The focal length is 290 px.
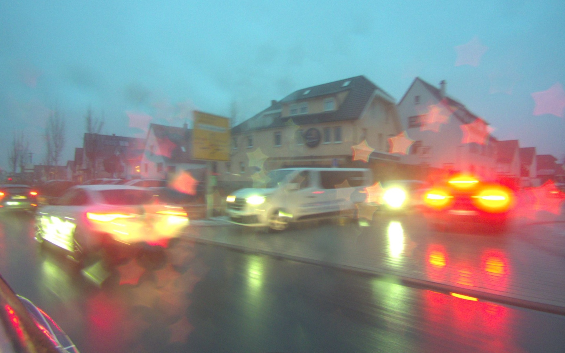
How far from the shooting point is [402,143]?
1411 inches

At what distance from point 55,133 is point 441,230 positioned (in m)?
25.0

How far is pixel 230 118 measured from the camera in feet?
39.4

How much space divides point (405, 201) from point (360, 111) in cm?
1275

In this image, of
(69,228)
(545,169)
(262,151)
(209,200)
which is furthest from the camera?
(262,151)

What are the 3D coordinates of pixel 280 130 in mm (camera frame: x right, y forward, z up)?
(259, 28077, 4220)

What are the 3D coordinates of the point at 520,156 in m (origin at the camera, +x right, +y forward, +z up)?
(57.83, 70.18, 4.32)

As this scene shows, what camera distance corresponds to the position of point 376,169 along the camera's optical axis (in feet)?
85.4

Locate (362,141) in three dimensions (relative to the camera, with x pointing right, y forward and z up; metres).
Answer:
(7.21, 25.25, 2.84)

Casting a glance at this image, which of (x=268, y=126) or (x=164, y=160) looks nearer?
(x=268, y=126)

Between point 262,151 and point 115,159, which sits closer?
point 262,151

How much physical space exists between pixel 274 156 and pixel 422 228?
20.7 metres

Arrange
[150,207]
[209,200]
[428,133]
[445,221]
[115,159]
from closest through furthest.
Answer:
[150,207]
[445,221]
[209,200]
[428,133]
[115,159]

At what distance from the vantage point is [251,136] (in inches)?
1213

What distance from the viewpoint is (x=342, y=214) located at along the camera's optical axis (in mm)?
10130

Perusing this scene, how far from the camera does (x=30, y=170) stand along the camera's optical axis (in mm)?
32970

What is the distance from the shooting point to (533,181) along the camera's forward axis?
250 feet

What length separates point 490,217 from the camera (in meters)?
7.64

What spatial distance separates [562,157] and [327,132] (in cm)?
1721

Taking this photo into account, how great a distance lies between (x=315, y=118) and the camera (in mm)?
26082

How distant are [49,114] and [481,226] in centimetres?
2610

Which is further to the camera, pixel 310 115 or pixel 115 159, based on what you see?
pixel 115 159

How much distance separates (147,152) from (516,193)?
141 ft
